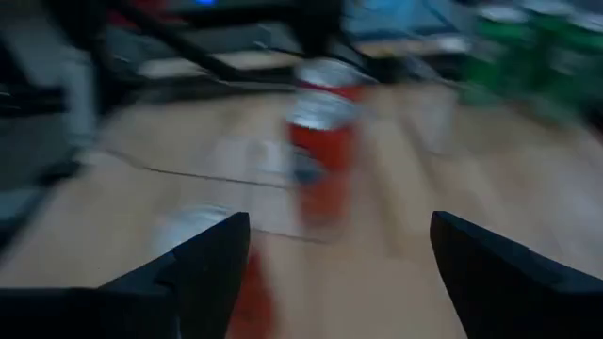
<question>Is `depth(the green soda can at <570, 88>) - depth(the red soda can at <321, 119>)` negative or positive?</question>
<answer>Positive</answer>
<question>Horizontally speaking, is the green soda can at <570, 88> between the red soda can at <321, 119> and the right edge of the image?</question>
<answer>Yes</answer>
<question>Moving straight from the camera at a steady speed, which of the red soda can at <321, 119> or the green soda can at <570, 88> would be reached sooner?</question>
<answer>The red soda can</answer>
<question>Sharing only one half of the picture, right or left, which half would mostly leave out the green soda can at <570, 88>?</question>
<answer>Left</answer>
